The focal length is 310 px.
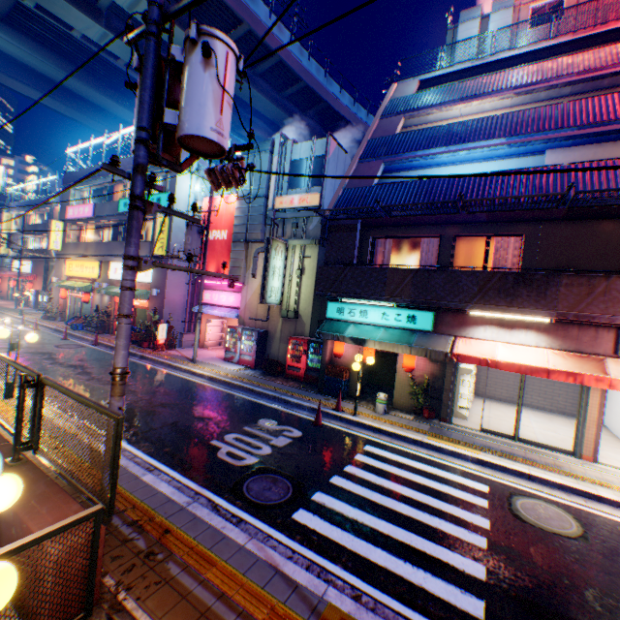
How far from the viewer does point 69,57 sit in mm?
31219

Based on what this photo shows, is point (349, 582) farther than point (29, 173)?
No

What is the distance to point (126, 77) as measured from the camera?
1320 inches

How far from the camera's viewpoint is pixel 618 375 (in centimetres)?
834

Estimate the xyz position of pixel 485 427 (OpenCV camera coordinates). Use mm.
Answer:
(6447, 4316, 11367)

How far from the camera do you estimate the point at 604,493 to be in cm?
754

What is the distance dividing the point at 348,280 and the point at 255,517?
27.3ft

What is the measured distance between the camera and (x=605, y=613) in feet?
14.8

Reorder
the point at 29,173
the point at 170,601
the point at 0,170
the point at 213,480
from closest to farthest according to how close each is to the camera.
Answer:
the point at 170,601, the point at 213,480, the point at 0,170, the point at 29,173

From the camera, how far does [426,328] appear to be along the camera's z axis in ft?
37.2

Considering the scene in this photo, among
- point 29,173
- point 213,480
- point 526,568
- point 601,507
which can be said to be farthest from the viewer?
point 29,173

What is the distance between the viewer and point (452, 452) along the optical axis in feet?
29.9

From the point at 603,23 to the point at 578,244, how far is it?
38.0ft

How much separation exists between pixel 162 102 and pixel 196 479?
7.33m

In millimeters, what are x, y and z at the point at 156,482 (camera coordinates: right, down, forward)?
(-2993, 3371, 6043)

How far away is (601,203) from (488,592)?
929 centimetres

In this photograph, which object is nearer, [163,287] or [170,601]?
[170,601]

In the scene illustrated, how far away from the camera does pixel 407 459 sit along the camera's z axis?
8.62 m

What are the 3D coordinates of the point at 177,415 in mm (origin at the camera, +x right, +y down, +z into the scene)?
(-4249, 3377, 9961)

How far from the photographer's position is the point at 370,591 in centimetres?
445

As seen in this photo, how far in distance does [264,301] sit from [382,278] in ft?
21.6

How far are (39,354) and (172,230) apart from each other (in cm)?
961

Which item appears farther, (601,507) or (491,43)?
(491,43)
